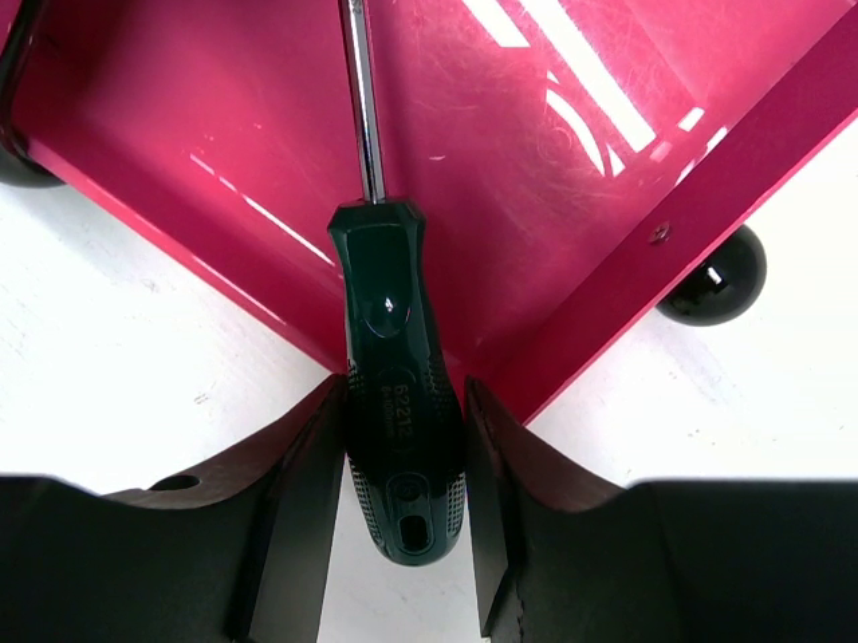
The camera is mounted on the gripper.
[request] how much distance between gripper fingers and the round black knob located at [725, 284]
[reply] My estimate: 8.9 centimetres.
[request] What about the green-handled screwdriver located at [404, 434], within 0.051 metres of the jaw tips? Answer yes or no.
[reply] yes
